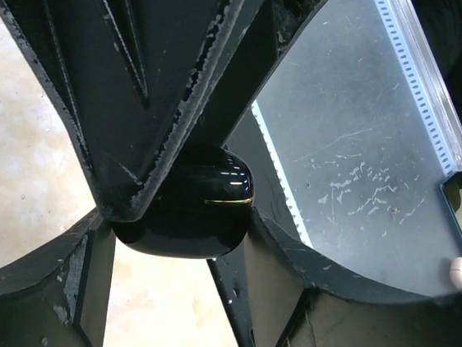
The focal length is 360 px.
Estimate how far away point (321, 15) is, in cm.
50.7
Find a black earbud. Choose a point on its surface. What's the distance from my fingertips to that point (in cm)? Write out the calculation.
Where the fingertips would meet: pixel (178, 214), depth ≈ 14.9 cm
Black earbud: pixel (193, 224), depth ≈ 12.7 cm
Forward = object depth − fingertip depth = 12.7 − 14.9 = -2.2 cm
Right of the fingertips ≈ 0.5 cm
Down from the fingertips ≈ 0.1 cm
Straight-line distance = √(forward² + right² + down²) = √((-2.2)² + 0.5² + 0.1²) = 2.3 cm
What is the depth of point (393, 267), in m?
0.464
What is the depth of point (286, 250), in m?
0.096
